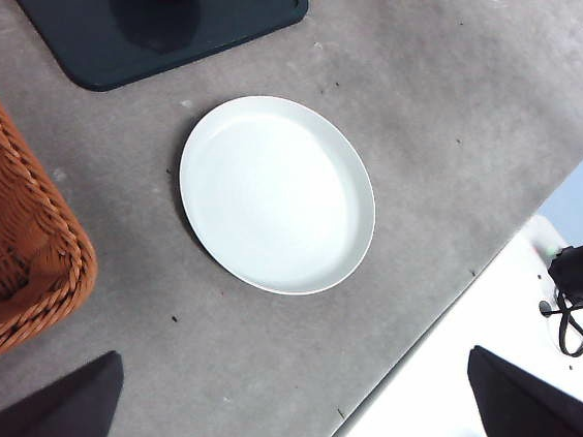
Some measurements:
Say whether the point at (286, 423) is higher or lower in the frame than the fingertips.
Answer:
Lower.
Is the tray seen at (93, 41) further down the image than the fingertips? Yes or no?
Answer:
No.
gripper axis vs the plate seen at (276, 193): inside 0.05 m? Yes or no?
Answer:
Yes.
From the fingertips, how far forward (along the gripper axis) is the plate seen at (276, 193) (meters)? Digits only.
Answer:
0.309
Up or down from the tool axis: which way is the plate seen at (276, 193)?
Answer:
down
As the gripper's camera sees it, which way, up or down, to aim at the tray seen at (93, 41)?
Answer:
up
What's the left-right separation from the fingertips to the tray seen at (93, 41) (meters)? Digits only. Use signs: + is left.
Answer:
0.167
